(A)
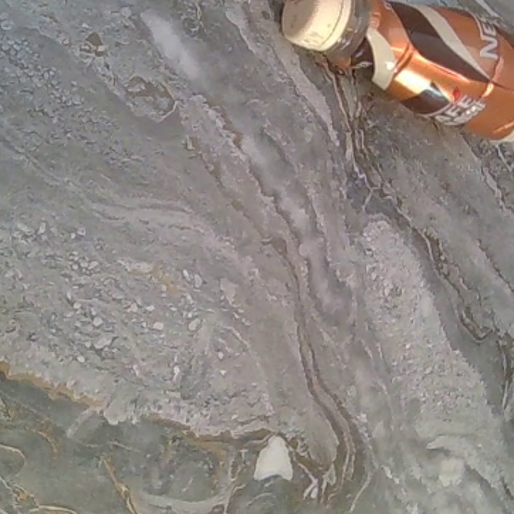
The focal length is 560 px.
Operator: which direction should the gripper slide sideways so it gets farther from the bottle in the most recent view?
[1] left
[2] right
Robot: [1]
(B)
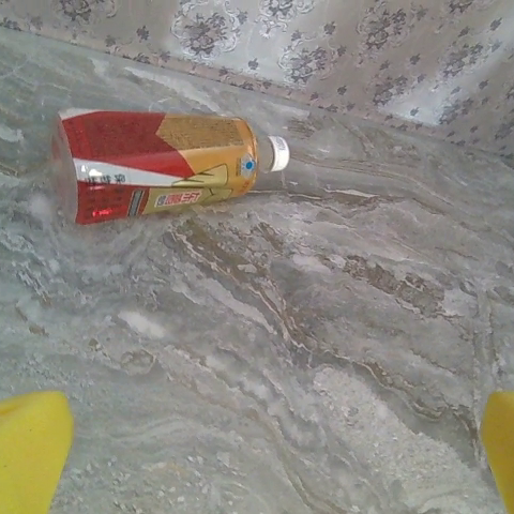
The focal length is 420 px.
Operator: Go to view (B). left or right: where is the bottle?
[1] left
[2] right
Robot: [1]
